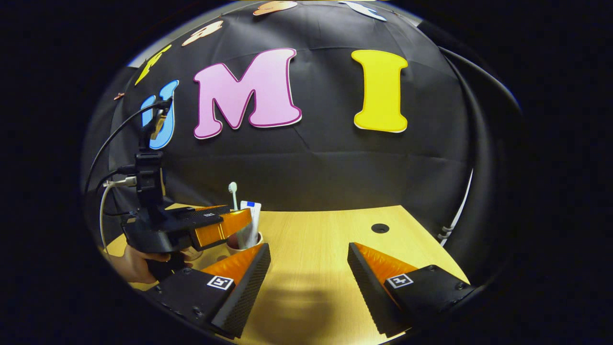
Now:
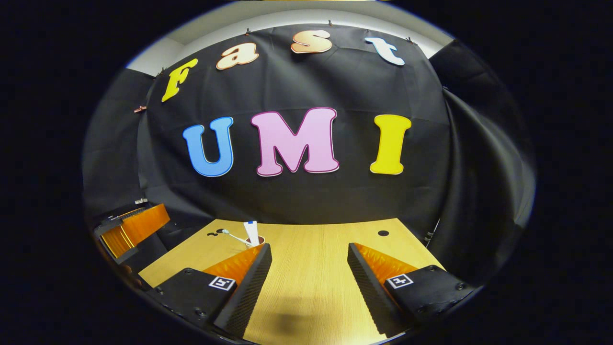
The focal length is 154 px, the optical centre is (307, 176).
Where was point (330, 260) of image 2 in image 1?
hidden
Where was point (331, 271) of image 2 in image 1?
hidden
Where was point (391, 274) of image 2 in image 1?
on the gripper
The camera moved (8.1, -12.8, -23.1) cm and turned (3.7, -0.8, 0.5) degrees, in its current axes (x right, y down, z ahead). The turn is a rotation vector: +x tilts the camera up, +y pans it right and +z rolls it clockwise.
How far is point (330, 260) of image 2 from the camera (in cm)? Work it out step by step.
In image 1: hidden, so can't triangulate
Depth ≈ 48.9 cm
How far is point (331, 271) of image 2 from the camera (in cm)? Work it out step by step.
In image 1: hidden, so can't triangulate
Depth ≈ 42.7 cm
